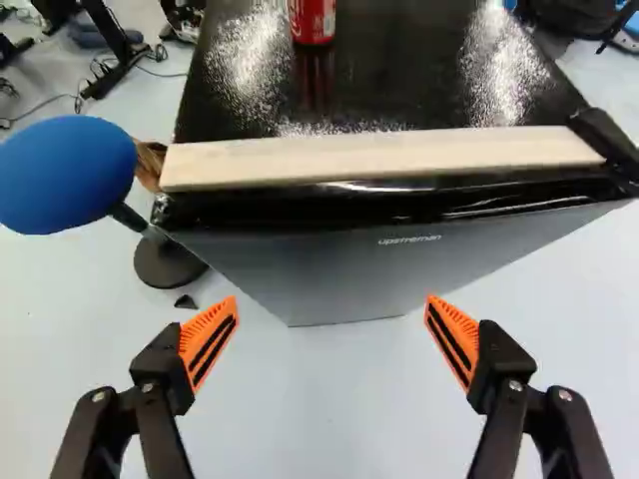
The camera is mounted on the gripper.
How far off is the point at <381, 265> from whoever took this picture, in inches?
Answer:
about 13.1 inches
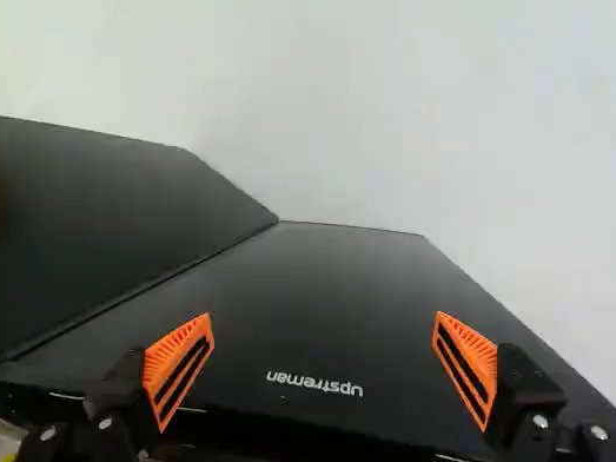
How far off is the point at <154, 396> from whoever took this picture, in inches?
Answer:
about 4.6 inches
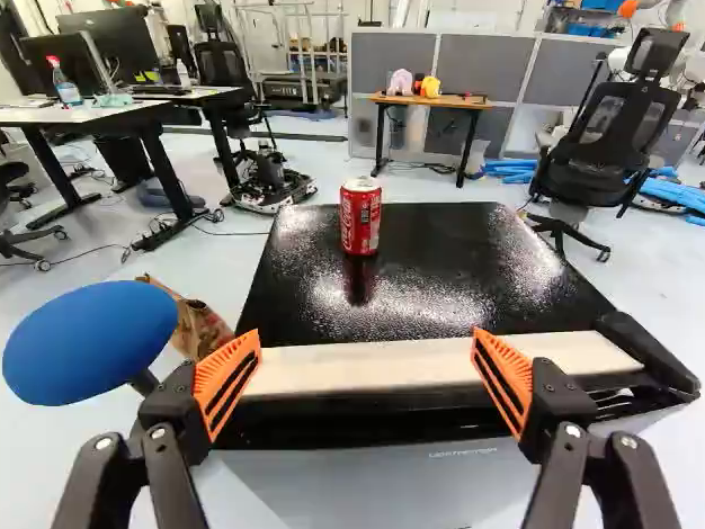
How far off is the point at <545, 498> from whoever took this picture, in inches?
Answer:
about 3.0 inches
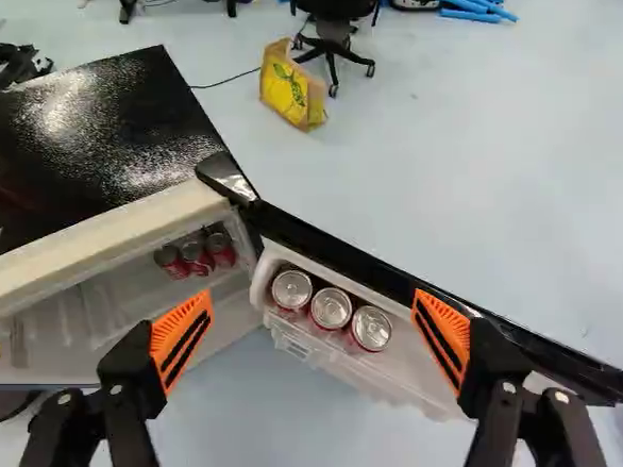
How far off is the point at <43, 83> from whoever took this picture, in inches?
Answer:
about 16.2 inches
